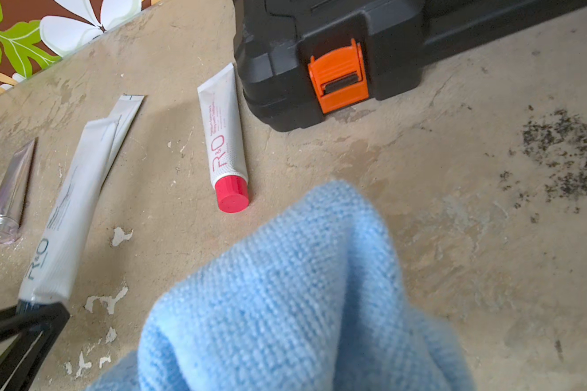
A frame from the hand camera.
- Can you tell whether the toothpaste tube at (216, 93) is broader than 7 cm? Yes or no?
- no
